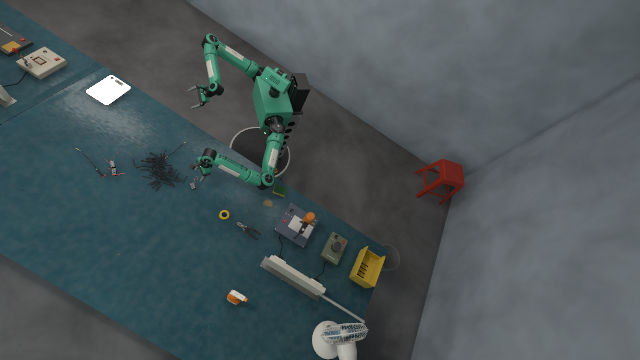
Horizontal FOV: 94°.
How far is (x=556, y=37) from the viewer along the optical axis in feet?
7.694

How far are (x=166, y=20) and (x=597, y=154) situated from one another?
171.77 inches

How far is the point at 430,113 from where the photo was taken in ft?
10.962

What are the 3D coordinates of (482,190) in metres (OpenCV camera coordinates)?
(1.792, 0.116, 3.290)

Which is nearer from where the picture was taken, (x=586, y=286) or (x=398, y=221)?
(x=586, y=286)

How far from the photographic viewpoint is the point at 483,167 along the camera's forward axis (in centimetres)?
355.0

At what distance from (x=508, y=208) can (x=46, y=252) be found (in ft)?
11.101

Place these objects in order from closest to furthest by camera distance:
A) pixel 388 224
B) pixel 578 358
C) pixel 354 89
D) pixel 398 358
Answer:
1. pixel 578 358
2. pixel 398 358
3. pixel 388 224
4. pixel 354 89

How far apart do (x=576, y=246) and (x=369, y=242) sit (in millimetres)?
1342

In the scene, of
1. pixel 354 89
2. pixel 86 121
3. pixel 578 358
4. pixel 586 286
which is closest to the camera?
pixel 578 358

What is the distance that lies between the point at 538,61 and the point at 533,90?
0.278m

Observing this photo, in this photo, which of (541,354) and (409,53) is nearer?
(541,354)

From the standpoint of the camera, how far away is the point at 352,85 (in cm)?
352.5

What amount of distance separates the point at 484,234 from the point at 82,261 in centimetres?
309.3

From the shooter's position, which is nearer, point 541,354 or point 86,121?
point 541,354

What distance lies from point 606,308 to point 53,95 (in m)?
3.483

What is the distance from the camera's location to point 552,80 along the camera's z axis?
2576 mm

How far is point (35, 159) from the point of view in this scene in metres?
1.724

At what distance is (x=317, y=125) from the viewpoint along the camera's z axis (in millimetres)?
3555

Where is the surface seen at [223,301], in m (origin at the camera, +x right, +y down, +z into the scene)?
(-0.564, 0.710, 1.743)

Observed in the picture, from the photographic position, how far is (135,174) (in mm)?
1878

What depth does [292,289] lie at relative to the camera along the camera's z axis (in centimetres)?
190.6

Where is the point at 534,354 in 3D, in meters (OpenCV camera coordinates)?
(1.293, 1.051, 1.798)
